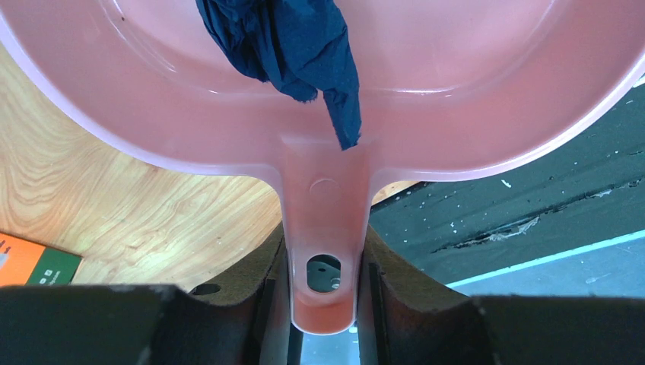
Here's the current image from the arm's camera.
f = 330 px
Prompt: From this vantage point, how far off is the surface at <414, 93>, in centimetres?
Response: About 10.8 cm.

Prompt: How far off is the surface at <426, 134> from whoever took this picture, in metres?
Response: About 0.099 m.

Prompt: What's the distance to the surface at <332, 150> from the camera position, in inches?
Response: About 3.7 in.

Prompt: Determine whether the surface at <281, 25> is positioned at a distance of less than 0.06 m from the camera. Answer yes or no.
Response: No.

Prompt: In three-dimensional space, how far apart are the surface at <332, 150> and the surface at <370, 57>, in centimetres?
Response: About 3.5 cm.

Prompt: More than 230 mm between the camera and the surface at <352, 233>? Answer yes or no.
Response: No.

